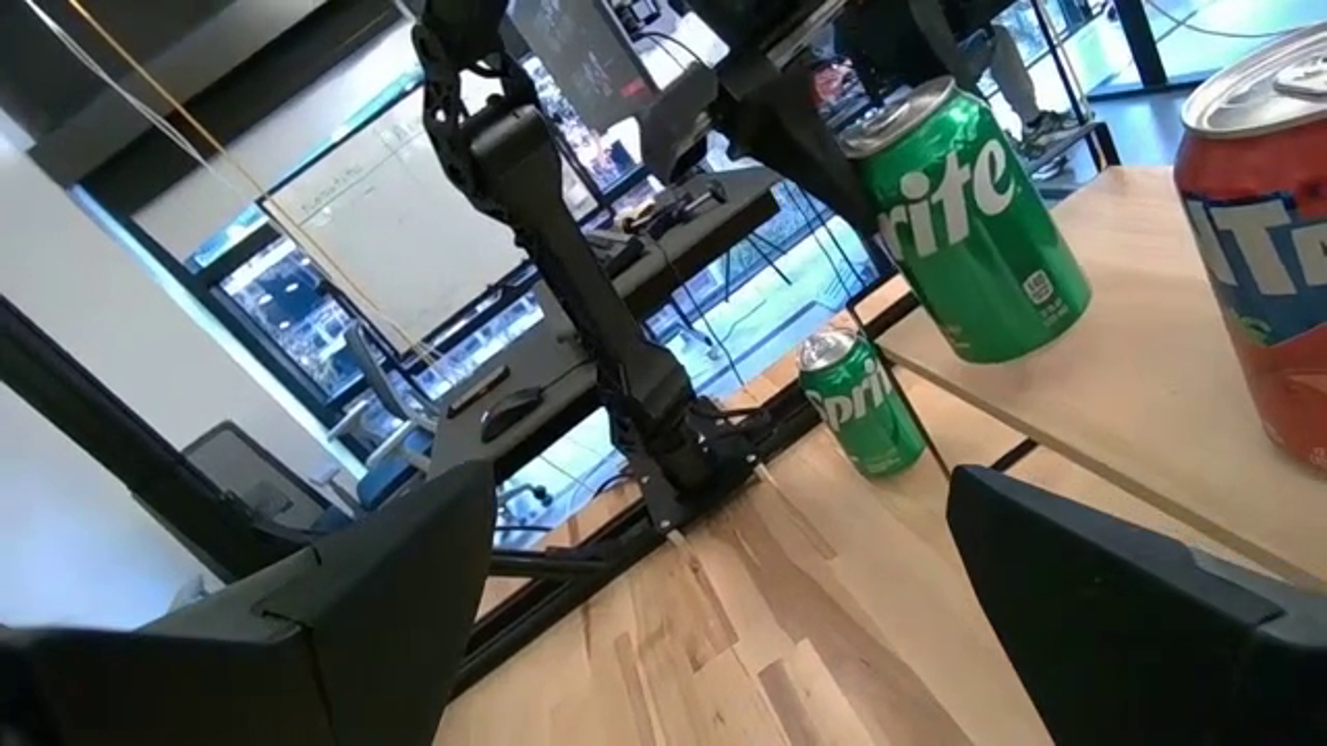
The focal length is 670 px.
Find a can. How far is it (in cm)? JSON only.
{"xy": [979, 249], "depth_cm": 28.6}
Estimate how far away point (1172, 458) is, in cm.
24.5
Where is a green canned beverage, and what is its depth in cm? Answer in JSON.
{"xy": [855, 400], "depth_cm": 51.7}
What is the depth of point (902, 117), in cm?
28.2
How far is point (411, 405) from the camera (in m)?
3.051
